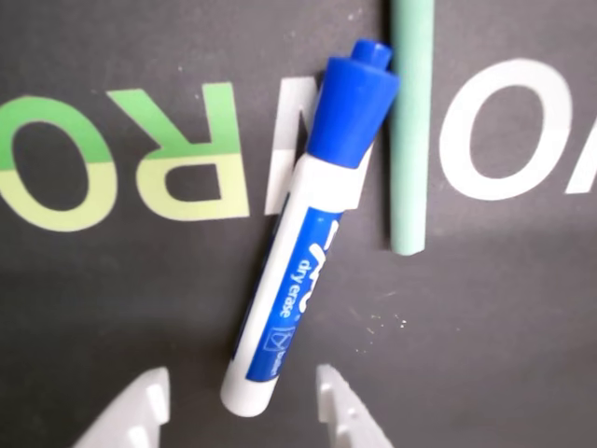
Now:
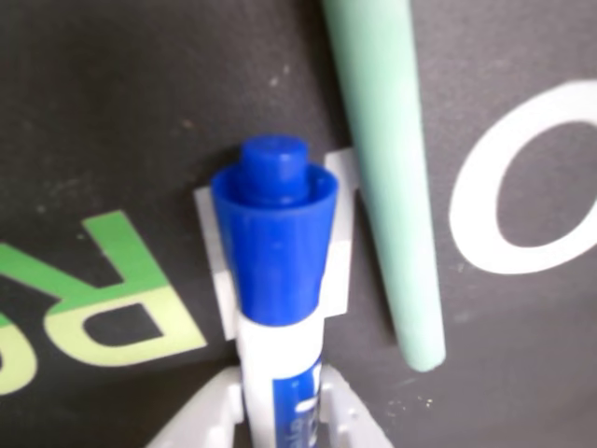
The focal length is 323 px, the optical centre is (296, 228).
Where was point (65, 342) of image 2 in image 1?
[146, 187]
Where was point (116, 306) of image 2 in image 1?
[196, 163]
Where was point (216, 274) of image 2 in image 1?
[275, 152]
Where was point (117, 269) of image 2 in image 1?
[209, 130]
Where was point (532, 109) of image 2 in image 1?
[495, 72]
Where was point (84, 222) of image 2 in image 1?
[203, 86]
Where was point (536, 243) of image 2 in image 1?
[495, 175]
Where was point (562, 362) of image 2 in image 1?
[512, 305]
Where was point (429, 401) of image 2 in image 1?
[403, 322]
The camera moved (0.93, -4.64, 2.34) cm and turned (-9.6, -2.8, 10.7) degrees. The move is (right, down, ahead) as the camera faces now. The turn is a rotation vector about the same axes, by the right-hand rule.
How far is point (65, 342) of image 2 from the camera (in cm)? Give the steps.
Same point in image 1: (146, 187)
Lens distortion: small
With the camera's turn undone = (146, 187) rotated by (9.6, 2.8, -10.7) degrees = (151, 160)
Disparity in y = 160 - 342 = -182 px
Pixels from centre = 160 - 228 = -68 px
Depth = (focal length × move down - pixels from centre × move ahead) / disparity = (323 × (-4.64) - (-68) × 2.34) / (-182) = (-1498.72 - (-159.12)) / (-182) = -1339.6 / (-182) = 7.4 cm
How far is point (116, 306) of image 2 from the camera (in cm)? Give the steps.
Same point in image 1: (196, 163)
Lens distortion: small
With the camera's turn undone = (196, 163) rotated by (9.6, 2.8, -10.7) degrees = (193, 125)
Disparity in y = 125 - 306 = -181 px
Pixels from centre = 125 - 228 = -103 px
Depth = (focal length × move down - pixels from centre × move ahead) / disparity = (323 × (-4.64) - (-103) × 2.34) / (-181) = (-1498.72 - (-241.02)) / (-181) = -1257.7 / (-181) = 6.9 cm
